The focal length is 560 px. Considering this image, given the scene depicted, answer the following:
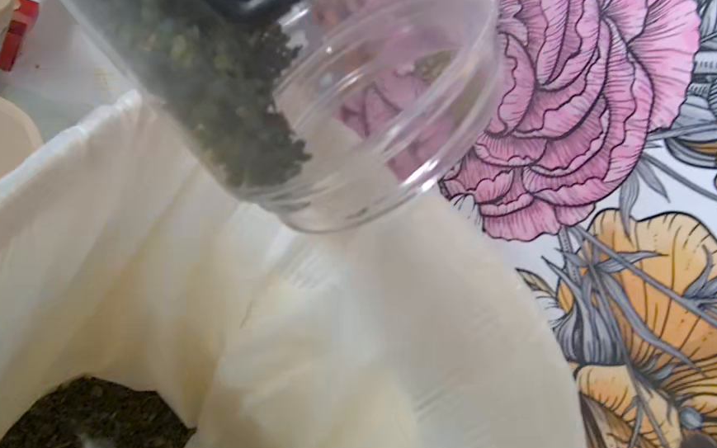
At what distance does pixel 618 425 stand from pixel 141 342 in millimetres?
355

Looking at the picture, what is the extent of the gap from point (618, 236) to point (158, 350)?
33.4 centimetres

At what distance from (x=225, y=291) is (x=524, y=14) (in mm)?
297

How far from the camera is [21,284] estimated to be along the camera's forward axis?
219 millimetres

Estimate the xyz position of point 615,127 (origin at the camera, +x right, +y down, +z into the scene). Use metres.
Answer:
(0.194, -0.068, 0.398)

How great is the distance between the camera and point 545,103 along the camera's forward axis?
1.399ft

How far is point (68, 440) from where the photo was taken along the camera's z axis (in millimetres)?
387

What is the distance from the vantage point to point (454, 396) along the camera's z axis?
32.1 centimetres

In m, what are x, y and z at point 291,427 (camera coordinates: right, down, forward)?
(-0.042, 0.123, 0.394)

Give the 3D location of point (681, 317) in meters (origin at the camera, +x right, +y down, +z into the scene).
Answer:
(0.235, 0.061, 0.396)

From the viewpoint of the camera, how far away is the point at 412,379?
0.342 meters

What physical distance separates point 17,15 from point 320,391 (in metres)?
0.442

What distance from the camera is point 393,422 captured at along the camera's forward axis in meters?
0.350

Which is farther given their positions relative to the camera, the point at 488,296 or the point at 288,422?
the point at 288,422

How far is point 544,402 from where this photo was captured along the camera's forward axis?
27.6cm

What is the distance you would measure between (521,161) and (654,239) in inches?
4.49

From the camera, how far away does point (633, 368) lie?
1.394ft

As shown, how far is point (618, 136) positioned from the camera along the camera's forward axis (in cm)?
39.8

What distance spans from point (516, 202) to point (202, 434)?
0.953ft
